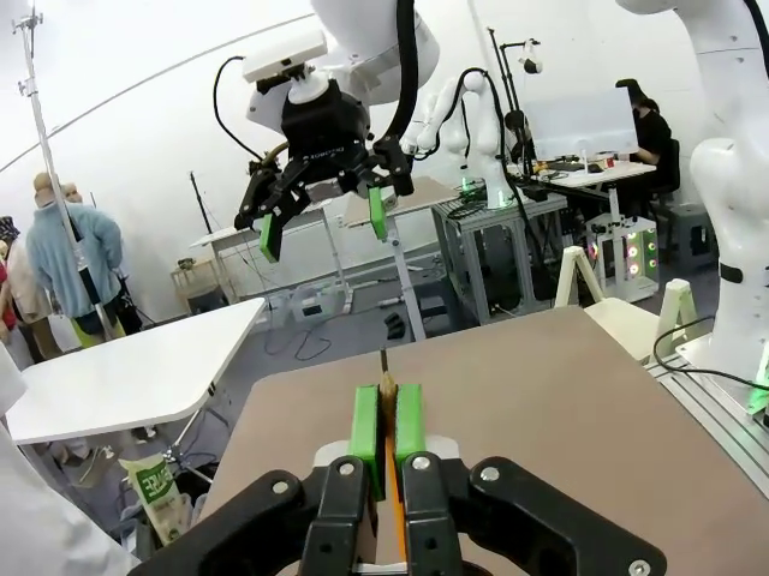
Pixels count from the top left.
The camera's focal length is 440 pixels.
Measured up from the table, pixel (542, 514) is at 10.6 inches.
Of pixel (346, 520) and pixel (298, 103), pixel (298, 103) is higher.
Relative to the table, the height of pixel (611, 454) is 0.0 inches.
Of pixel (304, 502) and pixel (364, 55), pixel (304, 502) is lower.
